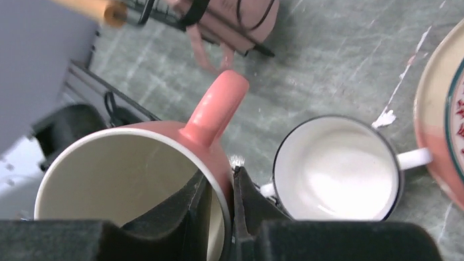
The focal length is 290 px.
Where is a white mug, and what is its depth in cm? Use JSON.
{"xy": [339, 166], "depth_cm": 29.4}
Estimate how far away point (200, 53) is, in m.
0.289
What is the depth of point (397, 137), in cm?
26.7
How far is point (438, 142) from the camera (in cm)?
24.1
